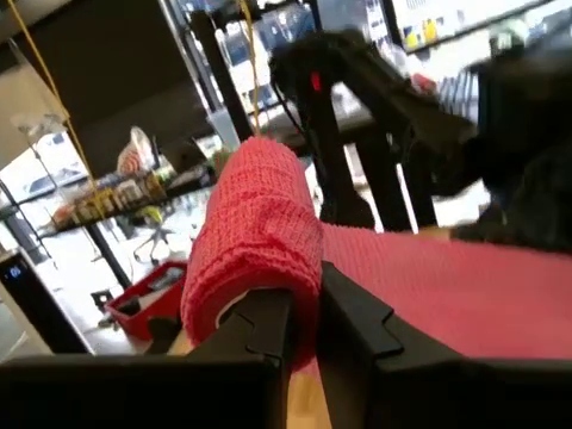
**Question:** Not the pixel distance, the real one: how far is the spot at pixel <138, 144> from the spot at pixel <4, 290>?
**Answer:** 2.11 m

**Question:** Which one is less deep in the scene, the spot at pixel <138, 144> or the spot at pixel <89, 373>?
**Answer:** the spot at pixel <89, 373>

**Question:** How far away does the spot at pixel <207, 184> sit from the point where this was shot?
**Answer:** 2.05 m

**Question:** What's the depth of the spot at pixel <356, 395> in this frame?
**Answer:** 0.07 m

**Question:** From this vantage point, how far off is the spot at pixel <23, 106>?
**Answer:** 3.49 m

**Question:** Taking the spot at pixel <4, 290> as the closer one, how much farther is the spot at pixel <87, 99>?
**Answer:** 1.98 m

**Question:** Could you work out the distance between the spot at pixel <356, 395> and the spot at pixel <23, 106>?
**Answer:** 4.37 m

